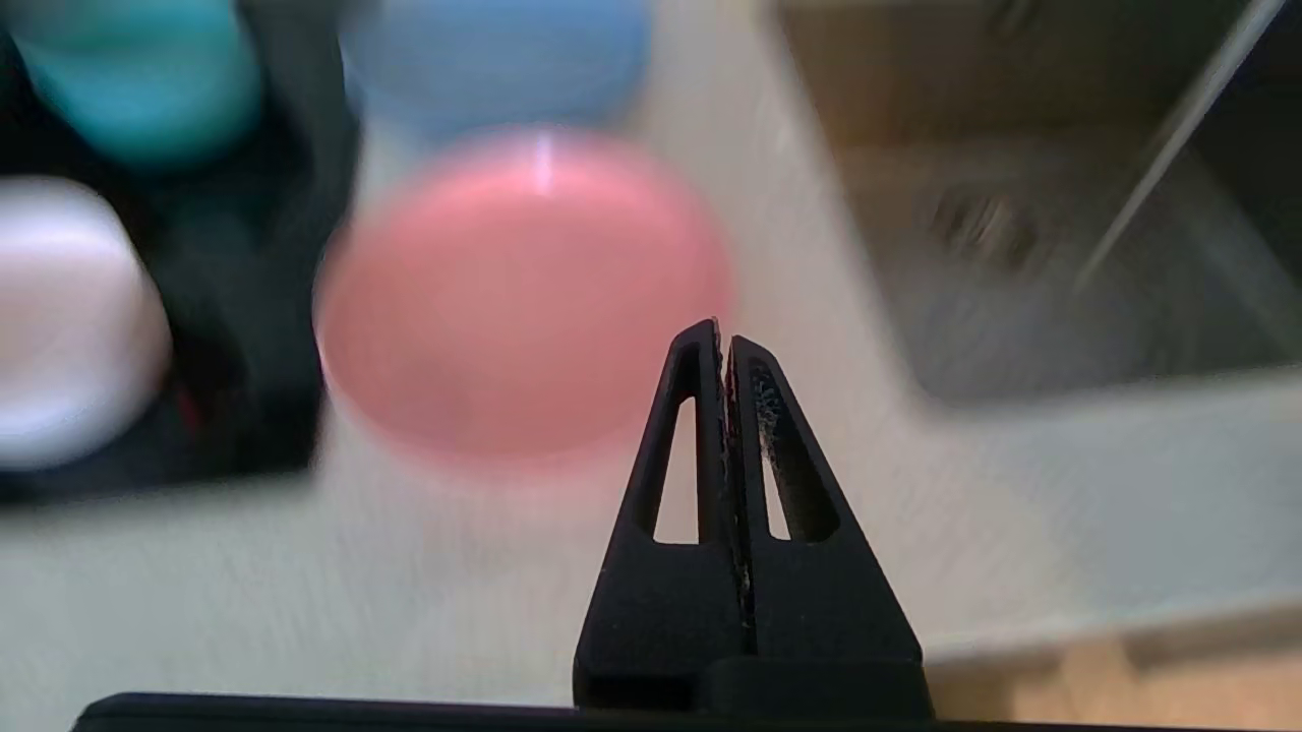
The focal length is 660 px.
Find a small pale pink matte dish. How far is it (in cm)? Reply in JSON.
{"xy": [513, 291], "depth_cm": 37.1}
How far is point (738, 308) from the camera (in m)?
0.358
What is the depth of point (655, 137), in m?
0.429
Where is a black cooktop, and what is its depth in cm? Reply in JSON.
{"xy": [232, 222], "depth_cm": 39.5}
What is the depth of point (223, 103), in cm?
41.0
